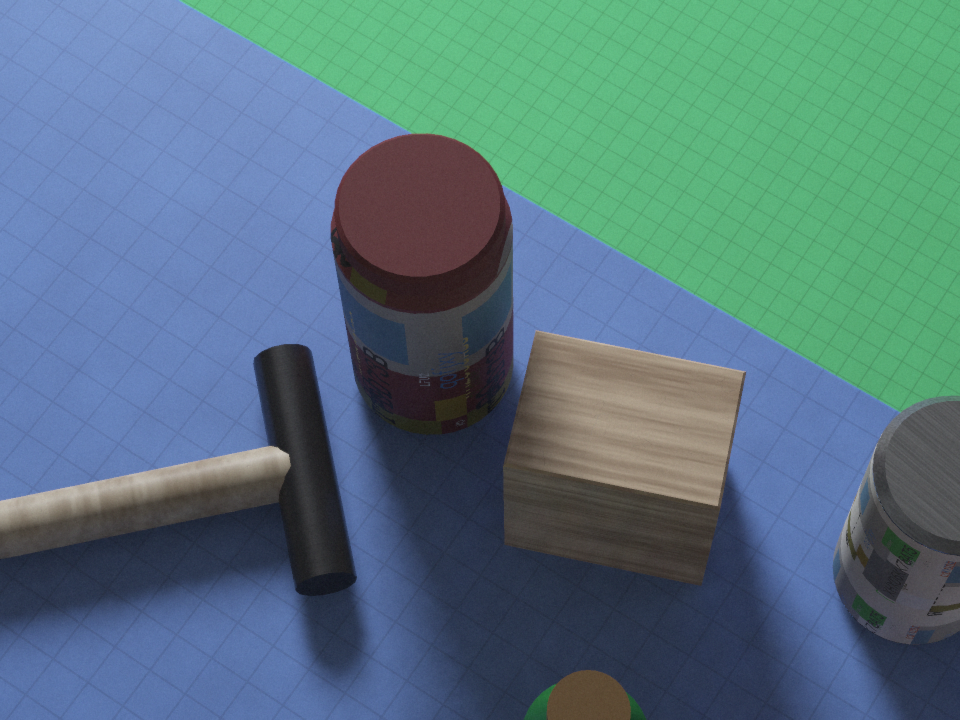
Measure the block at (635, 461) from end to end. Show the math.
Actual size ≈ 8.7 cm
Opposite edges: (510, 436), (725, 479)
Apparent size = √((725 − 510)² + (479 − 436)²) = 219 px
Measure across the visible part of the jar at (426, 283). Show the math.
Actual size ≈ 7.1 cm
Opposite edges: (338, 284), (512, 283)
Apparent size = √((512 − 338)² + (284 − 283)²) = 174 px
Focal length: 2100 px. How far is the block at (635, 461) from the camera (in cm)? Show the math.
Distance = focal length × actual size / apparent size = 2100 × 8.7 / 219 = 83.4 cm
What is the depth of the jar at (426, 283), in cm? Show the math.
Distance = focal length × actual size / apparent size = 2100 × 7.1 / 174 = 85.7 cm
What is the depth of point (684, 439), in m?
0.839
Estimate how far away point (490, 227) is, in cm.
81.7
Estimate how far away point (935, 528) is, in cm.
79.3
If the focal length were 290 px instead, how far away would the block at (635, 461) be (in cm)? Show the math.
Distance = focal length × actual size / apparent size = 290 × 8.7 / 219 = 11.5 cm
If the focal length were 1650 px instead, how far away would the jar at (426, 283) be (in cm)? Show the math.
Distance = focal length × actual size / apparent size = 1650 × 7.1 / 174 = 67.3 cm
